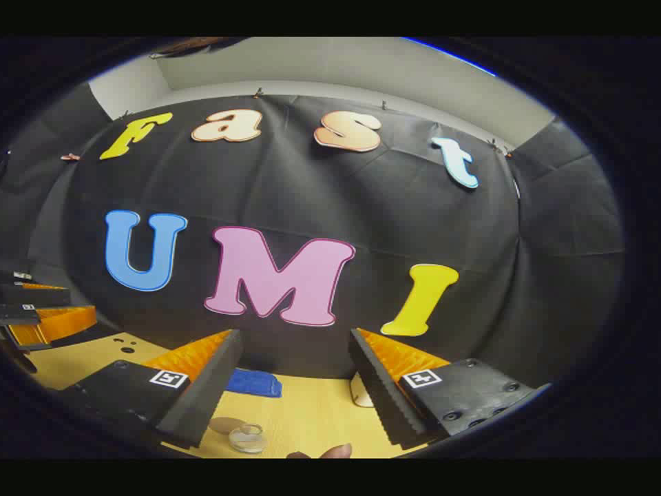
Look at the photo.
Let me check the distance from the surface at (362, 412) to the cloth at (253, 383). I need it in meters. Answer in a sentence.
The real-world distance between the surface at (362, 412) and the cloth at (253, 383) is approximately 0.383 meters.
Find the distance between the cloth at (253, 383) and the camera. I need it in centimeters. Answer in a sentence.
Along the camera's viewing axis, the cloth at (253, 383) is 56.8 centimeters out.
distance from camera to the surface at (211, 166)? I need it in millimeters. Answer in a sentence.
Along the camera's viewing axis, the surface at (211, 166) is 558 millimeters out.
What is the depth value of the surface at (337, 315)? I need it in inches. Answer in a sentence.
The camera sees the surface at (337, 315) at a depth of 24.9 inches.
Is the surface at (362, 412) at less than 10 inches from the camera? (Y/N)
N
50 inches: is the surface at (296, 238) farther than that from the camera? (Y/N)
N
